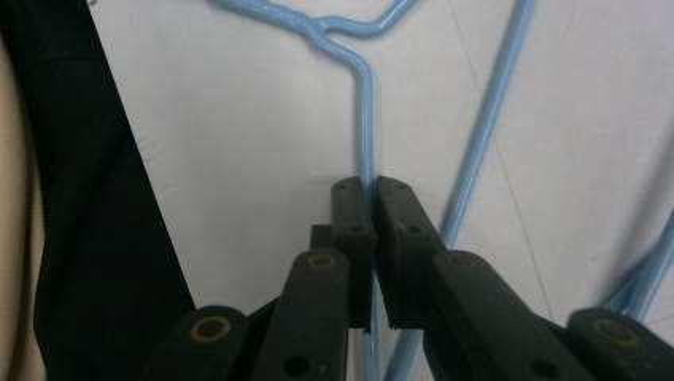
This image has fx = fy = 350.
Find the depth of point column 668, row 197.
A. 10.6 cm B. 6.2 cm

A. 10.6 cm

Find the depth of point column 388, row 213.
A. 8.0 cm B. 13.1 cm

A. 8.0 cm

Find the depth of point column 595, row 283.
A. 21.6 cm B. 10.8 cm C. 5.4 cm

B. 10.8 cm

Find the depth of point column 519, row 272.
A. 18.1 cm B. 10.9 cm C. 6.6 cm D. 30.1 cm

B. 10.9 cm

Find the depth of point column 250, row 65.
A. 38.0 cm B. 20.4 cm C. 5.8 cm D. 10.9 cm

D. 10.9 cm

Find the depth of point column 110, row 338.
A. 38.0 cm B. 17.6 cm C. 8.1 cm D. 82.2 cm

B. 17.6 cm

